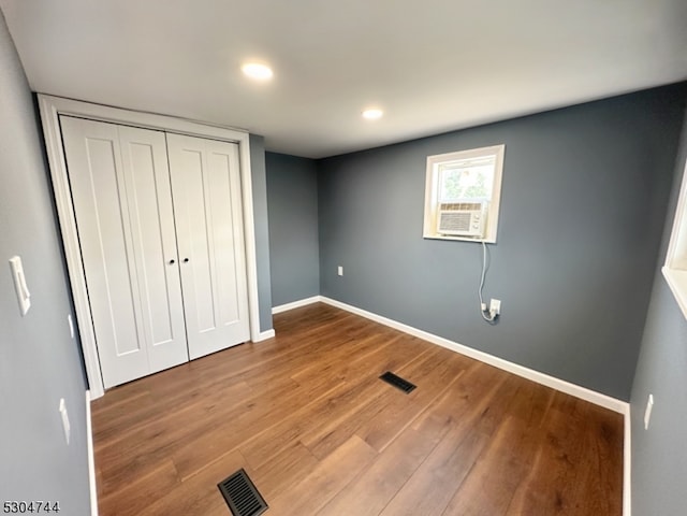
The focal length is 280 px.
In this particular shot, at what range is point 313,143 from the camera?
3.08 metres

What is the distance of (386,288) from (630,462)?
2.29m

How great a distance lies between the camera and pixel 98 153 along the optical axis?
2029mm

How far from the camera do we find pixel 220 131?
250cm

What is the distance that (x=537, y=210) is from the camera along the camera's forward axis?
2.19 m

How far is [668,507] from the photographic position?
0.83 metres

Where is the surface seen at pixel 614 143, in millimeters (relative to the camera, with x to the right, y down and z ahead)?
(1786, -753, 1835)

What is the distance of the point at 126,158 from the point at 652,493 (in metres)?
3.41

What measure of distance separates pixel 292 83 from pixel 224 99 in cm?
56

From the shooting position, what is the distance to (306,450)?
165 cm

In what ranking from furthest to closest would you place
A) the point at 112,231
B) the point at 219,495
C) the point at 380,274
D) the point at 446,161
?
the point at 380,274 → the point at 446,161 → the point at 112,231 → the point at 219,495

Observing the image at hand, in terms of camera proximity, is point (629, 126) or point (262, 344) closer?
point (629, 126)

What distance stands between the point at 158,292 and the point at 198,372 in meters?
0.78

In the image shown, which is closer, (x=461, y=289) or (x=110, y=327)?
(x=110, y=327)

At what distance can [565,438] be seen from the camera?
1.74 m

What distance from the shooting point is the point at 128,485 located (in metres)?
1.45

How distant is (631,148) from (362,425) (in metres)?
2.50

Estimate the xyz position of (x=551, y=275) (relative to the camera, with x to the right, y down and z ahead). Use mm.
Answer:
(1616, 138, 2166)

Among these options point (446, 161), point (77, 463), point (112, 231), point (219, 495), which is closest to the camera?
point (77, 463)

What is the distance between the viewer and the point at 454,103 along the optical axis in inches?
76.1

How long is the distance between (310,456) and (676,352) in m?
1.74

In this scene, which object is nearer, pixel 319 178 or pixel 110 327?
pixel 110 327

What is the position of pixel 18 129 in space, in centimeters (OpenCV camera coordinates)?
(-129, -51, 111)
